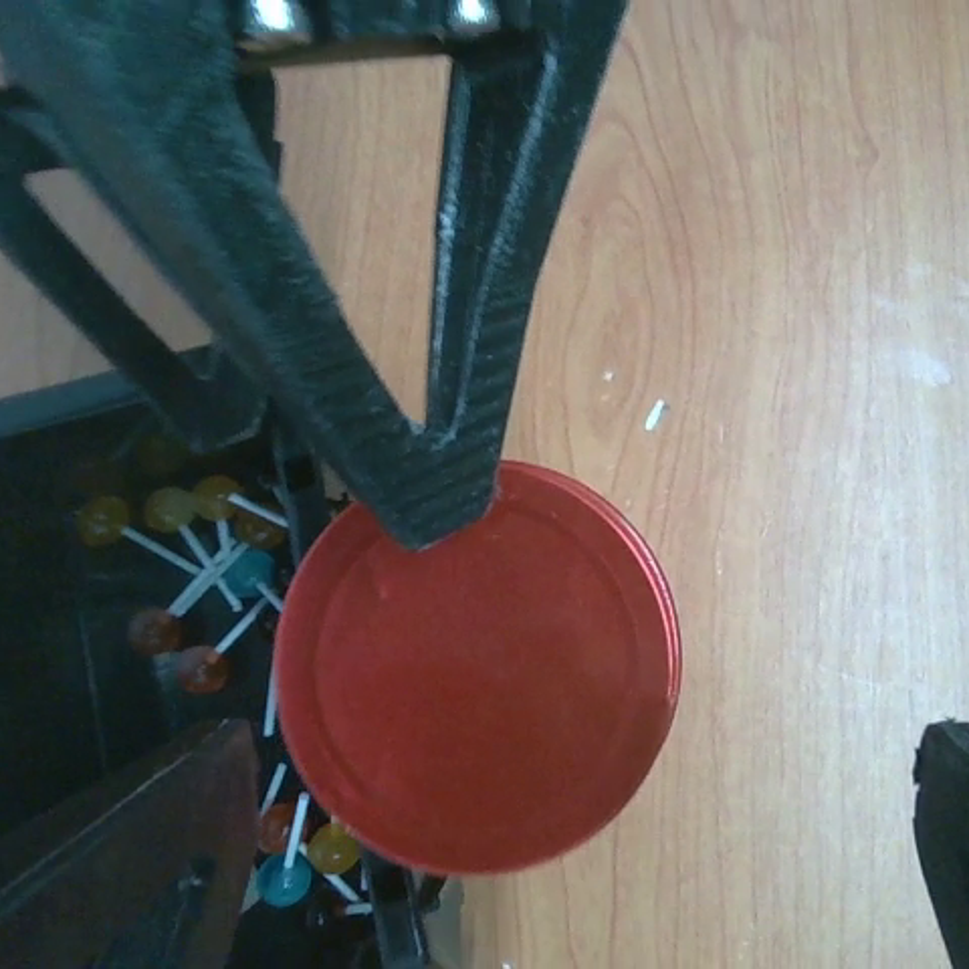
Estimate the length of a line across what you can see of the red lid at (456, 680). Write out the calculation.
Physical span ≈ 6.3 cm
Edges: (283, 729), (675, 619)
Span in pixels = √((675 − 283)² + (729 − 619)²) = 407 px
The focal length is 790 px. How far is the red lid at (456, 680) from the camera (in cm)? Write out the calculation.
Distance = focal length × physical span ÷ span in pixels = 790 × 6.3 ÷ 407 = 12.2 cm
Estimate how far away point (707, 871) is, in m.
0.233
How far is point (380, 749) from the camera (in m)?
0.122
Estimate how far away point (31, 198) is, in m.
0.132
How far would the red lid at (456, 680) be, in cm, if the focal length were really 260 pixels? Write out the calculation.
Distance = focal length × physical span ÷ span in pixels = 260 × 6.3 ÷ 407 = 4.0 cm
